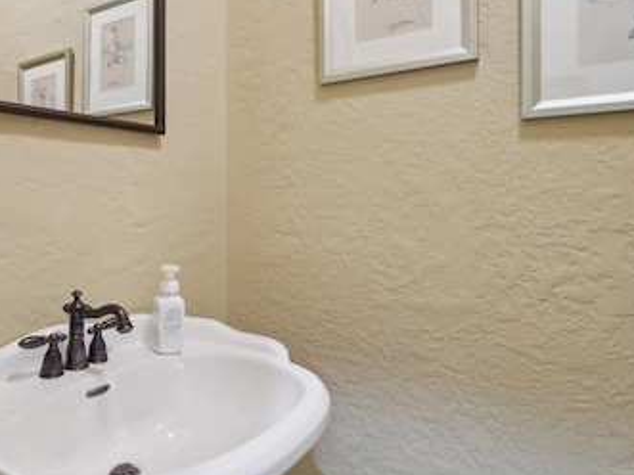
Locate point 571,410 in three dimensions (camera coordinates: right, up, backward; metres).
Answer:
(0.44, -0.31, -0.95)

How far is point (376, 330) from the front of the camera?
1076mm

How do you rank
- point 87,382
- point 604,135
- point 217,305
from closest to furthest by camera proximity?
1. point 87,382
2. point 604,135
3. point 217,305

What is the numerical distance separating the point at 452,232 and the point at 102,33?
2.81ft

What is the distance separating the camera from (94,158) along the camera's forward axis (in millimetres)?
837

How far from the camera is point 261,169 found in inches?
45.5

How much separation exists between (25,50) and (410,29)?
0.79m

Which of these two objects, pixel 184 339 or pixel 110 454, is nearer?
pixel 110 454

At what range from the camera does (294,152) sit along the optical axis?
1114mm

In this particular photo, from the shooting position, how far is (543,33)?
89 centimetres

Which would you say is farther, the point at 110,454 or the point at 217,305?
the point at 217,305

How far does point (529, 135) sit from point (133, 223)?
832 mm

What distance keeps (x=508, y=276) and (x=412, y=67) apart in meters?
0.47

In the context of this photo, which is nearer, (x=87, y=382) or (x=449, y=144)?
(x=87, y=382)

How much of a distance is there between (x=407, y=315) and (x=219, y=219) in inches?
21.2

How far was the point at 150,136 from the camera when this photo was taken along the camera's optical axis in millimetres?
968

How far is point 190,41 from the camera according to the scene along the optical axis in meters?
1.07

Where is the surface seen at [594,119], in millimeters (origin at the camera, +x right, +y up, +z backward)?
(473, 218, -887)

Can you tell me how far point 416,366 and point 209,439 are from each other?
472 millimetres

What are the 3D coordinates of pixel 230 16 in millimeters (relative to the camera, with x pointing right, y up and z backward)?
(-253, 627, -1162)

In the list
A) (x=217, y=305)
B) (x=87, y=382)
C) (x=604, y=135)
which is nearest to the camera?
(x=87, y=382)

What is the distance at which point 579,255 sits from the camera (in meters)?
0.92

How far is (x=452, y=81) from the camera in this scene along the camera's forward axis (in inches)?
37.8
